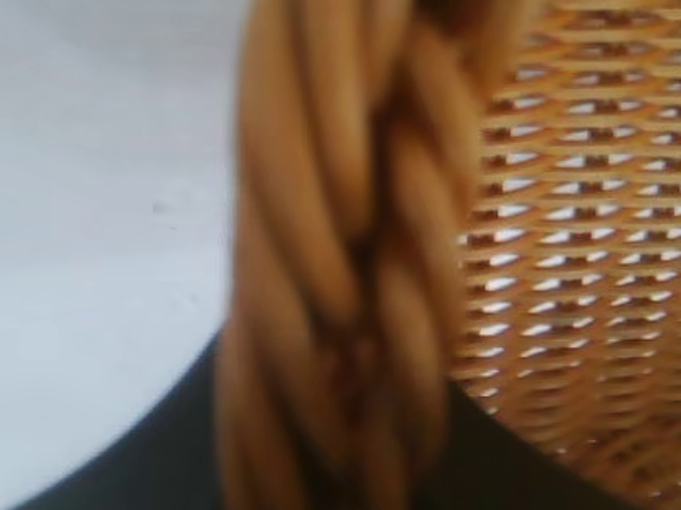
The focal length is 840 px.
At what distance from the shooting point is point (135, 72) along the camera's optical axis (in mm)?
217

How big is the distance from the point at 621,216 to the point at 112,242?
5.34 inches

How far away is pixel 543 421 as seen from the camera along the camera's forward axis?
218mm

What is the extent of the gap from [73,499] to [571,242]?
0.512ft

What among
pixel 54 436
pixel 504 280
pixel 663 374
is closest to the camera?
pixel 504 280

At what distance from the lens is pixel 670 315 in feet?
0.725

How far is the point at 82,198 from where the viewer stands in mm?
228

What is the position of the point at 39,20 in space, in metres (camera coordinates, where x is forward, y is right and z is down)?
(0.204, -0.075, -0.058)

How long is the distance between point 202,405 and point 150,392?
18.1cm

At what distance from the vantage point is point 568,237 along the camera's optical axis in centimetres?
20.2

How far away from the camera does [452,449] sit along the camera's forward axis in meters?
0.079

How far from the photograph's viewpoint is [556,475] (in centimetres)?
7.4

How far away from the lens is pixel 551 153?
0.191 m

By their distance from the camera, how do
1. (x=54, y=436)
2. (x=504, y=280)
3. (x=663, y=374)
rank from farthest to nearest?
(x=54, y=436) > (x=663, y=374) > (x=504, y=280)

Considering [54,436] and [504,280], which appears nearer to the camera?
[504,280]

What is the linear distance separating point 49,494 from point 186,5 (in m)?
0.167

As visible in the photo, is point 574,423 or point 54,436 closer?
point 574,423

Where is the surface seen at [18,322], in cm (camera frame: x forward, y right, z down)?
(23.7, -9.0, 1.9)

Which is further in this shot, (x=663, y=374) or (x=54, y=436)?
(x=54, y=436)

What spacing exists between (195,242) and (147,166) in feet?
0.092

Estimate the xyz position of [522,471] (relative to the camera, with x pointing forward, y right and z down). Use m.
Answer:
(0.074, 0.016, 0.018)

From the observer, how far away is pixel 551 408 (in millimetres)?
218

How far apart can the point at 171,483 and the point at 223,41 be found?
168 mm
